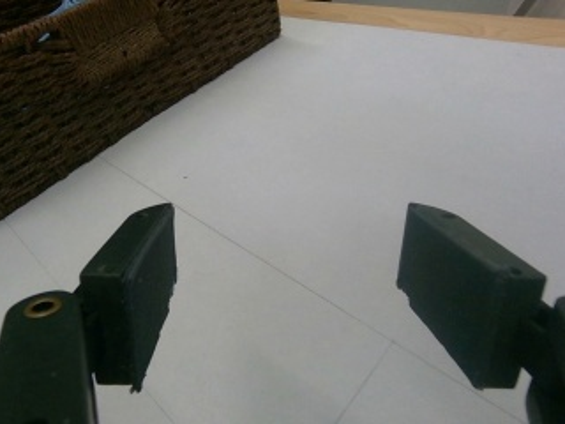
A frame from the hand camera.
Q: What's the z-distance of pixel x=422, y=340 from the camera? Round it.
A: About 18 cm
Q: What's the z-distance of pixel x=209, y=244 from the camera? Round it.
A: About 24 cm
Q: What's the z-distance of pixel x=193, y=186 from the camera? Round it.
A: About 28 cm
